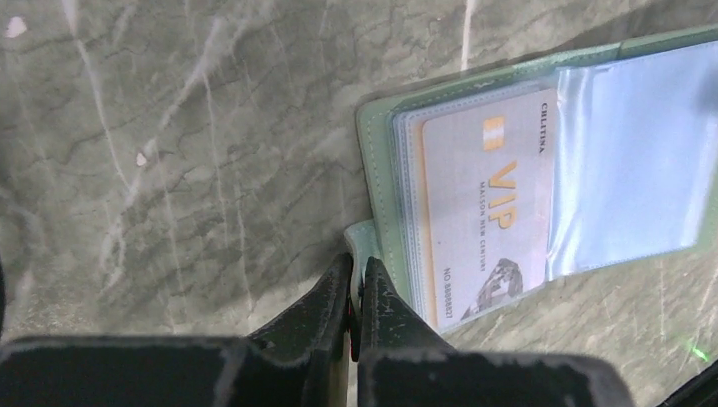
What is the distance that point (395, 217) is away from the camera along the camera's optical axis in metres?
0.150

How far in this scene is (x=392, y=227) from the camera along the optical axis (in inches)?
5.94

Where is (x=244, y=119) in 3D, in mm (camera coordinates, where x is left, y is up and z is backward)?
(32, 23, -123)

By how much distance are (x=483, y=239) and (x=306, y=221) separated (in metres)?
0.069

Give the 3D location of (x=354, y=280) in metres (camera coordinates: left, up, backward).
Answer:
(0.001, -0.022, -0.123)

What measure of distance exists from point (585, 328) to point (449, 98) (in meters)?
0.169

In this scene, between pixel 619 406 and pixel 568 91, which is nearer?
pixel 619 406

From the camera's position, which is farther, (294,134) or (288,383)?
(294,134)

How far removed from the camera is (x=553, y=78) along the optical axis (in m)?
0.150

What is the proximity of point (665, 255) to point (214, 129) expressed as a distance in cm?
24.8

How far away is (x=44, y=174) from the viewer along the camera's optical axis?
0.110 metres

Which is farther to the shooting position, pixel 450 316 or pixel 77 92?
pixel 450 316

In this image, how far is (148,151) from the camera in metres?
0.117

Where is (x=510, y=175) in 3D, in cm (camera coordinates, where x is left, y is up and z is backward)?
(-5.6, 1.0, -15.7)

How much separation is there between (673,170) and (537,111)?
9.3 cm

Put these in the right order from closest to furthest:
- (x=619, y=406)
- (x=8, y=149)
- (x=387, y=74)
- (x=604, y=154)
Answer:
(x=619, y=406), (x=8, y=149), (x=387, y=74), (x=604, y=154)

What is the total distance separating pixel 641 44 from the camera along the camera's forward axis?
166 millimetres

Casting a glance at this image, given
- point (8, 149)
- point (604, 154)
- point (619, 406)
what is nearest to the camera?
point (619, 406)

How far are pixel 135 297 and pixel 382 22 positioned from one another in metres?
0.110

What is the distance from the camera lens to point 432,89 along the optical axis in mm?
140

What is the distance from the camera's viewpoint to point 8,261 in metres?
0.115

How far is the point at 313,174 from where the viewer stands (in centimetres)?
13.7
